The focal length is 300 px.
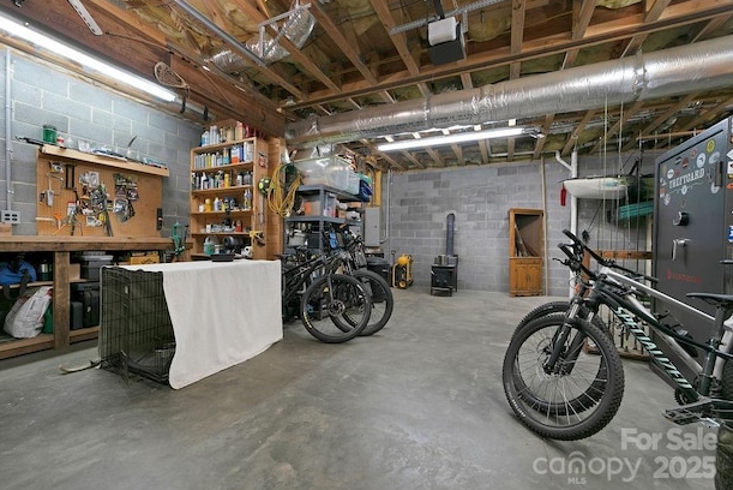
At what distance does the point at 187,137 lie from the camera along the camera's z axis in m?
4.74

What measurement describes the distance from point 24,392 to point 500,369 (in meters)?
3.48

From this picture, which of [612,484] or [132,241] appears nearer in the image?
[612,484]

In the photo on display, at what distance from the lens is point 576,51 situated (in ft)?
9.81

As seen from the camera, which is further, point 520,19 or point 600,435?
point 520,19

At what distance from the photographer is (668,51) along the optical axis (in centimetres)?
278

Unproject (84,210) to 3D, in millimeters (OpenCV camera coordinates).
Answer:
(-3423, -417, 3628)

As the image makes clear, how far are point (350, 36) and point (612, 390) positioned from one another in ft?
11.2

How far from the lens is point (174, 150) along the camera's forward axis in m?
4.57

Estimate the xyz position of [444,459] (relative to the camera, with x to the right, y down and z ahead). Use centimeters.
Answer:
(38, 104, 150)

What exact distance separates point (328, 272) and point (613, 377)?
8.27 ft

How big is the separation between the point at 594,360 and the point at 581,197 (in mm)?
4113

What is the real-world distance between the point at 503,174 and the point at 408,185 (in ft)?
7.07

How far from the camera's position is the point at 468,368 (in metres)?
2.58

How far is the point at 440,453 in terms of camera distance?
60.5 inches

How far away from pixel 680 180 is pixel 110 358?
15.6 ft

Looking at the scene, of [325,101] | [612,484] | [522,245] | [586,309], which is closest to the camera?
[612,484]

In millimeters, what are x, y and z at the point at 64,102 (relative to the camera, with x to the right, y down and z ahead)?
(-3480, -1636, 3423)

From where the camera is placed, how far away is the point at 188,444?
155 cm

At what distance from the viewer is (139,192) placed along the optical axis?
417cm

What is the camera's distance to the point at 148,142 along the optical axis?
4.25 metres

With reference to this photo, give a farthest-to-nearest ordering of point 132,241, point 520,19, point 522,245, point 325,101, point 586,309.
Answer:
point 522,245 > point 325,101 > point 132,241 > point 520,19 > point 586,309

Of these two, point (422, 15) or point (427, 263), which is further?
point (427, 263)
